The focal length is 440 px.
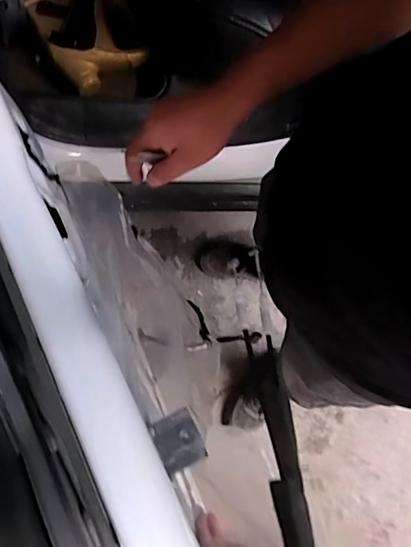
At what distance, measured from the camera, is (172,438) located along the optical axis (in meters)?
0.458

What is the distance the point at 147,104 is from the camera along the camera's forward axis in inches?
34.48

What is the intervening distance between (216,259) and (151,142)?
890mm

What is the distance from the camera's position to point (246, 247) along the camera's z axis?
1284 mm

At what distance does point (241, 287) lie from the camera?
1.340 m

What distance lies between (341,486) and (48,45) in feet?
4.377

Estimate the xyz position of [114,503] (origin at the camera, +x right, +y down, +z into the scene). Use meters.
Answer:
(-0.028, 0.067, 0.137)

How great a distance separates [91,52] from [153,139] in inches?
22.27

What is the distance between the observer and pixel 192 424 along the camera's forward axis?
47.3 cm

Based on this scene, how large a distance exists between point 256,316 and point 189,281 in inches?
8.42

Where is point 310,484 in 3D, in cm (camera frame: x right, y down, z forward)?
(26.7, 55.1, 131.1)

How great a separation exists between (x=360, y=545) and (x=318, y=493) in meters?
0.193

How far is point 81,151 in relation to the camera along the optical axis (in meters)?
0.848

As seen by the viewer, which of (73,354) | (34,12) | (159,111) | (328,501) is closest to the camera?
(73,354)

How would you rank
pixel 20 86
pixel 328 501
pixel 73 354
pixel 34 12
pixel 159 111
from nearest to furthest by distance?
pixel 73 354
pixel 159 111
pixel 20 86
pixel 34 12
pixel 328 501

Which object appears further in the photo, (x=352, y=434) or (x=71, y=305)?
(x=352, y=434)

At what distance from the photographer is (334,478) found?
134.1cm

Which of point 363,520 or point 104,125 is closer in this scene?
point 104,125

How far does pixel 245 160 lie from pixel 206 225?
0.440 metres

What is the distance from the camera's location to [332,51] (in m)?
0.373

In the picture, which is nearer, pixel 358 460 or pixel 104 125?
pixel 104 125

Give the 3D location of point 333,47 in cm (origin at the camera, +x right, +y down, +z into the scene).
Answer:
(10.6, -19.1, 37.0)

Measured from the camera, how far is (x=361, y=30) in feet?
1.207
